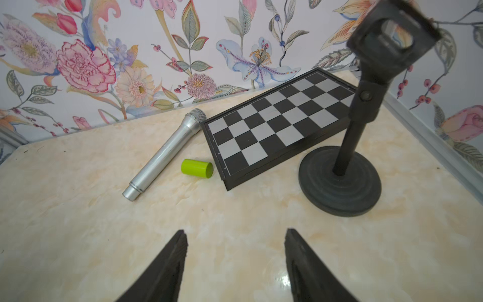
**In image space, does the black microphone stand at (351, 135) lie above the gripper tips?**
Yes.

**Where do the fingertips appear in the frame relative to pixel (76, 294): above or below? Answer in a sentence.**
The fingertips appear above pixel (76, 294) in the frame.

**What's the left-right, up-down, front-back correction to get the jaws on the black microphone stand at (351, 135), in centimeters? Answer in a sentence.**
Head 13.8 cm right, 0.6 cm up and 12.5 cm forward.

